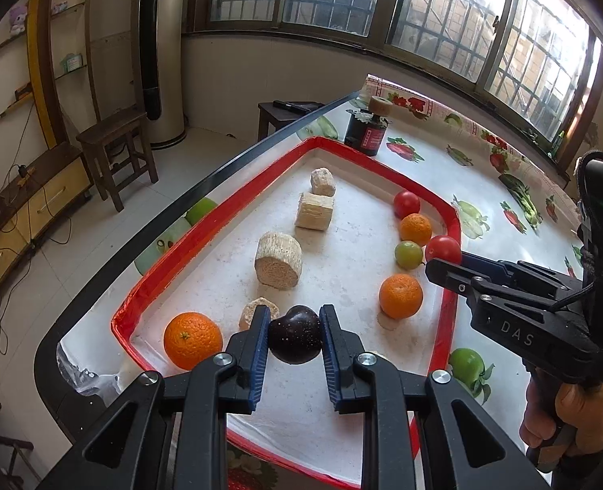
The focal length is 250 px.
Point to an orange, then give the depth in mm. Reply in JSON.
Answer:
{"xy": [193, 340], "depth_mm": 120}

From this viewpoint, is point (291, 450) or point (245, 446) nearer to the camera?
point (245, 446)

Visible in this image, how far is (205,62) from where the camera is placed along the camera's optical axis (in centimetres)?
134.4

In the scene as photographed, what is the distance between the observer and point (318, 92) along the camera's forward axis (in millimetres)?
1291

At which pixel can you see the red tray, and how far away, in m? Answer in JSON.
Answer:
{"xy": [210, 221], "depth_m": 0.183}

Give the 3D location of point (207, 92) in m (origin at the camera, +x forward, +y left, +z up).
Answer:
(1.544, 0.707, 1.171)

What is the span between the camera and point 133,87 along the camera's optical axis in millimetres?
1234

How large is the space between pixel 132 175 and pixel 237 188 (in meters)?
1.398

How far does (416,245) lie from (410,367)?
0.110 meters

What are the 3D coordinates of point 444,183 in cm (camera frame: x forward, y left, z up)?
(35.9, -24.1, 10.3)

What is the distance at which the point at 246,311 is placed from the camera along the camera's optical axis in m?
0.150

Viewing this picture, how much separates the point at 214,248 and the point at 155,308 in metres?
0.069

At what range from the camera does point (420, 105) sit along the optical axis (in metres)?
0.451

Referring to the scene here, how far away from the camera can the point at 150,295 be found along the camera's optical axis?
144 millimetres

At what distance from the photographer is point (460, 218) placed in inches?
12.03

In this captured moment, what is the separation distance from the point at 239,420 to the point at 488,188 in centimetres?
56.8

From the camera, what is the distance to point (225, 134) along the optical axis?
1.783m

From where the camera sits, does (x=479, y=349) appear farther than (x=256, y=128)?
No

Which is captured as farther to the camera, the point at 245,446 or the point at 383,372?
the point at 245,446

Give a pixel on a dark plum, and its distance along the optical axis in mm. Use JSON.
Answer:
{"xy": [295, 340], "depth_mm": 104}
